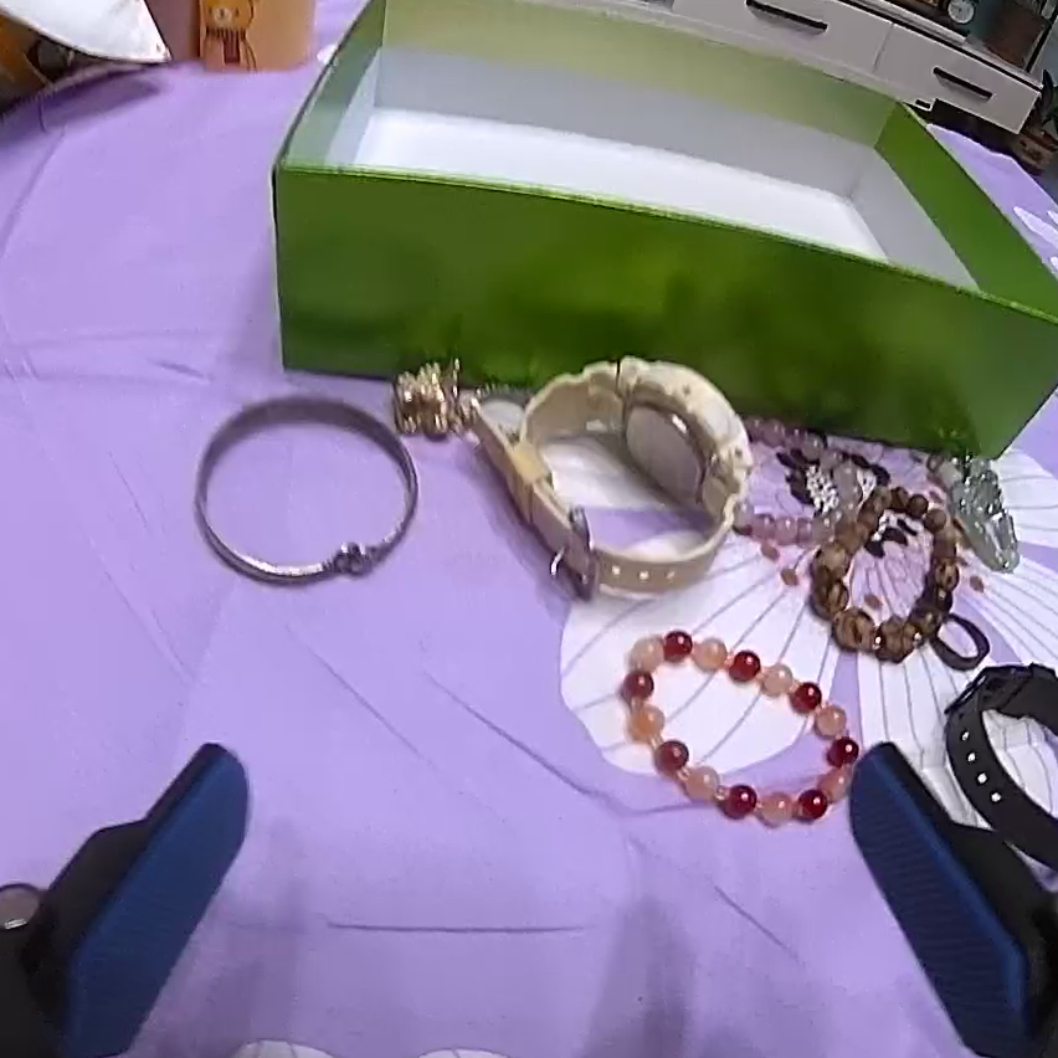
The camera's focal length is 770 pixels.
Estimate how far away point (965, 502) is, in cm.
24.8
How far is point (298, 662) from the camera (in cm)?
17.5
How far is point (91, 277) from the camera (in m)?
0.236
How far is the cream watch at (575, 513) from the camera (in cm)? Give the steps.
Physical span ≈ 6.1 cm
Opposite edges: (571, 376), (578, 593)
Apparent span = √((578 − 571)² + (593 − 376)²) = 217 px
Distance = focal length × physical span ÷ apparent span = 770 × 6.1 ÷ 217 = 21.6 cm
